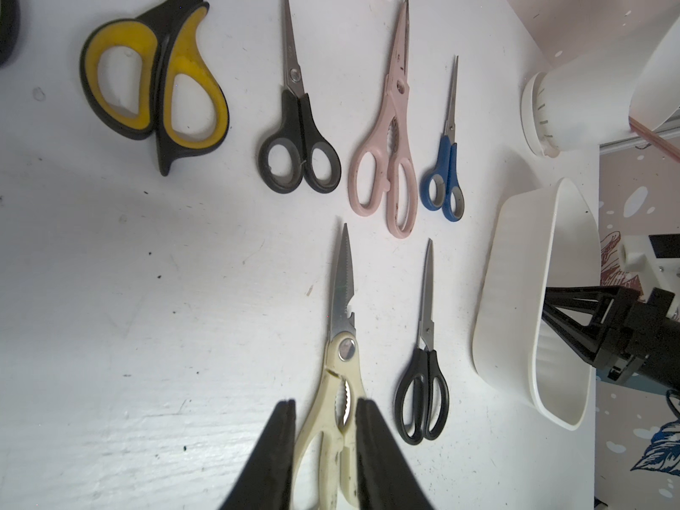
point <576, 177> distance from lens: 0.55 metres
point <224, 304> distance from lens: 0.17 metres
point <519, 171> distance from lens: 0.41 metres
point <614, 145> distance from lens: 0.68 metres
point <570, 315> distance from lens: 0.33 metres
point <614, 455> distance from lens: 0.60 metres
